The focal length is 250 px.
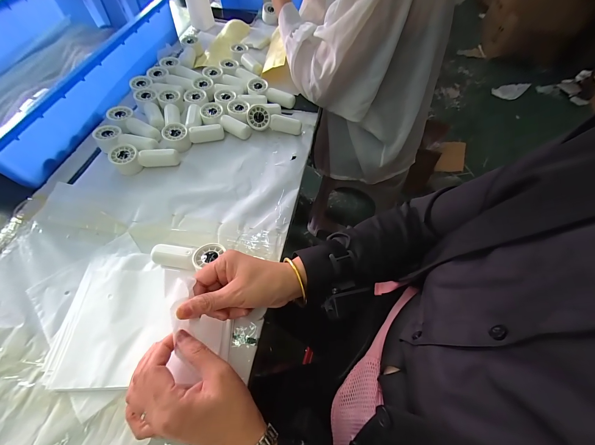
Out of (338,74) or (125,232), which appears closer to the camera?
(125,232)

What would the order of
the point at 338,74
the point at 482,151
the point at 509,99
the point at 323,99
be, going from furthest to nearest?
the point at 509,99, the point at 482,151, the point at 323,99, the point at 338,74

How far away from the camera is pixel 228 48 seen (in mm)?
670

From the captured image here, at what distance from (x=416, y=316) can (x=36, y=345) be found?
0.454m

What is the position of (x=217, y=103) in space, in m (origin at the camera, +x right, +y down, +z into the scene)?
(-0.168, -0.248, 0.532)

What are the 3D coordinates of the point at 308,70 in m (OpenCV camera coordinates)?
(0.024, -0.336, 0.561)

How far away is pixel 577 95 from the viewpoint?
71.74 inches

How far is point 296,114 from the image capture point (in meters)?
0.574

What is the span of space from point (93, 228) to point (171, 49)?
1.811 ft

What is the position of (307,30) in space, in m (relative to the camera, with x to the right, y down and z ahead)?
(0.020, -0.382, 0.506)

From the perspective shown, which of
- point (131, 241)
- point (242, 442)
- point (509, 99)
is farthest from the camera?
point (509, 99)

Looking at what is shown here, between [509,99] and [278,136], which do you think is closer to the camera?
[278,136]

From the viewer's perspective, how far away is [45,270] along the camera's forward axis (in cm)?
36.4

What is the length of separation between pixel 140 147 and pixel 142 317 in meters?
0.308

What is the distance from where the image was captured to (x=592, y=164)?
7.37 inches

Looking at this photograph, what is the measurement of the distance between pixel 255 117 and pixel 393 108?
335 millimetres

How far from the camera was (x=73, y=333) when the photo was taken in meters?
0.314

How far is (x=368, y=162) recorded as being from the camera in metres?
0.702

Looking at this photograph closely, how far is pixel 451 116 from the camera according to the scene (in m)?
1.708

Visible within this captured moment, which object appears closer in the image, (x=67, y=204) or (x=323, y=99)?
(x=67, y=204)

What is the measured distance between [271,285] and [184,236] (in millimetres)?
191

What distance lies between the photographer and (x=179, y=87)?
0.561m

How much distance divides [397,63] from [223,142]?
15.36 inches
